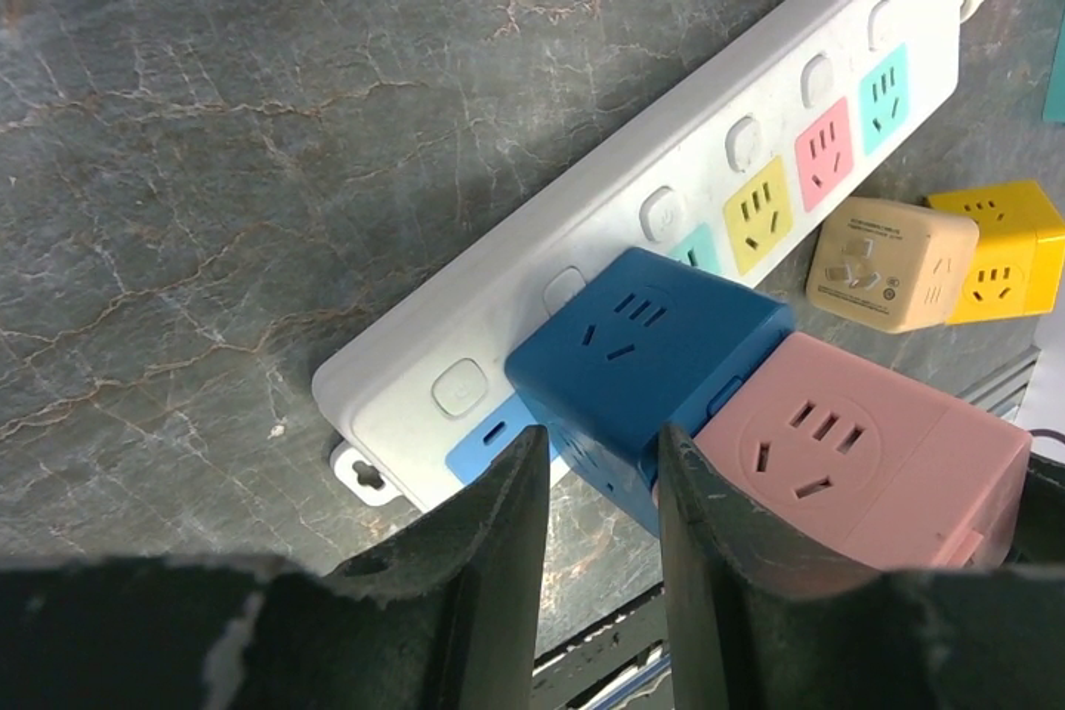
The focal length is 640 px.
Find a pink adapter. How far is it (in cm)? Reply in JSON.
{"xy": [870, 457], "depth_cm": 13.6}
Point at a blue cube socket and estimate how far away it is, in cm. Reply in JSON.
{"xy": [651, 346], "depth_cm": 16.8}
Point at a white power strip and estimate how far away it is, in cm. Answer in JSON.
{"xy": [411, 385], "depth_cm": 16.8}
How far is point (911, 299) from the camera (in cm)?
29.4
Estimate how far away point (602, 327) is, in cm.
17.8
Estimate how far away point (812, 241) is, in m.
0.324
